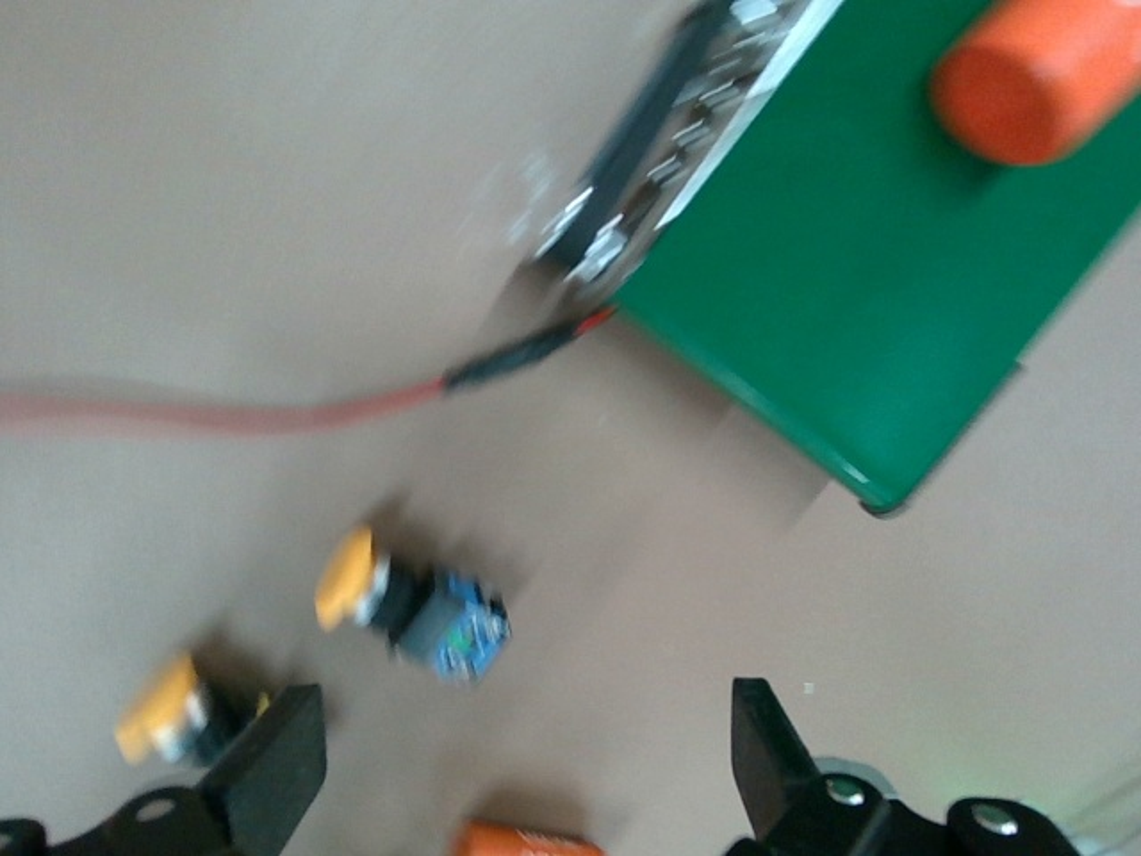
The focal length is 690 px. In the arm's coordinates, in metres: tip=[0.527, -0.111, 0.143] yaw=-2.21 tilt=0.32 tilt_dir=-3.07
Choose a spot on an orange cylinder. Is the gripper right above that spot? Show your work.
Orange cylinder: pixel (1043, 70)
Going straight down, the gripper lands at: (479, 468)
Gap right in the image ≈ 0.175 m
Gap up in the image ≈ 0.149 m
Image right, in the arm's axes = (cos(yaw), sin(yaw)) = (cos(-2.21), sin(-2.21)) = (-0.597, -0.803)
Image up, in the arm's axes = (-sin(yaw), cos(yaw)) = (0.803, -0.597)
Move = gap right × image right + gap up × image up = 0.175 × (-0.597, -0.803) + 0.149 × (0.803, -0.597) = (0.015, -0.229) m
New position = tip + move = (0.527, -0.111) + (0.015, -0.229) = (0.542, -0.340) m
Distance to move = √(0.015² + (-0.229)²) = 0.229 m
Lined up (within 0.02 m)? 0.229 ≥ 0.02, so no
